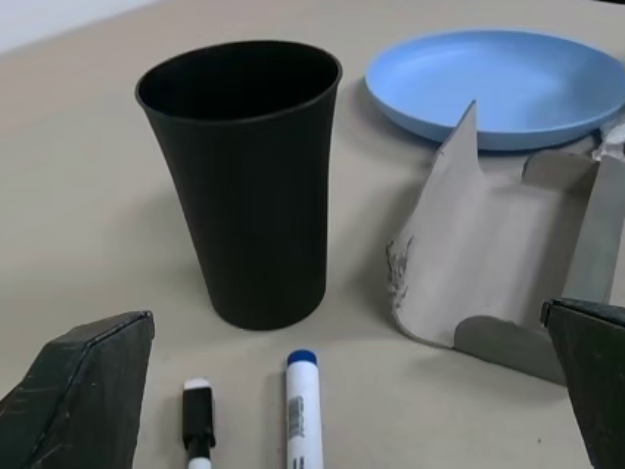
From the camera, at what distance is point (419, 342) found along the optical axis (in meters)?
0.250

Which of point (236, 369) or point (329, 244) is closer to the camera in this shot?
point (236, 369)

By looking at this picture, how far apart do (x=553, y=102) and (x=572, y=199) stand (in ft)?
0.424

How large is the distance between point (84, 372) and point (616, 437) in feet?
0.242

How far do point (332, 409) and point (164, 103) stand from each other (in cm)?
13.8

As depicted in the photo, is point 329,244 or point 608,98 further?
point 608,98

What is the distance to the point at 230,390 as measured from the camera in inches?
9.26

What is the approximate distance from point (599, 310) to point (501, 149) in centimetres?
28.5

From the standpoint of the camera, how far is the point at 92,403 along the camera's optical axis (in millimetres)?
72

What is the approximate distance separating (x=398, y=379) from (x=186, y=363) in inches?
3.54

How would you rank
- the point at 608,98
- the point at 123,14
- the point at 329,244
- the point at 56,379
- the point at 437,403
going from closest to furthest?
the point at 56,379 → the point at 437,403 → the point at 329,244 → the point at 608,98 → the point at 123,14

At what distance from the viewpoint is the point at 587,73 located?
43.6cm

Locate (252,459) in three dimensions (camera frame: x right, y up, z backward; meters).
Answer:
(-0.022, -0.083, -0.210)

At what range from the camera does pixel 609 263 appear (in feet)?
0.848

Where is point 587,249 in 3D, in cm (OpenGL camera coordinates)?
(12.2, -0.7, -26.1)

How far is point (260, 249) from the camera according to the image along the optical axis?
231 millimetres

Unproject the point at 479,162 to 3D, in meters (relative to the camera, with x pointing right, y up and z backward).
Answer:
(0.101, 0.043, -0.357)

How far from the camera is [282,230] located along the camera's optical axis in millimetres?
228

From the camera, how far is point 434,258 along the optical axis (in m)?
0.278

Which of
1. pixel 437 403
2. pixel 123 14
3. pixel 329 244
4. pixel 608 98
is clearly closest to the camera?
pixel 437 403

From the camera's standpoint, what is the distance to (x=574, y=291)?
0.791 ft

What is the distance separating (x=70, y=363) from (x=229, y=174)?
0.142 metres

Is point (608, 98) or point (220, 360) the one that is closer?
point (220, 360)
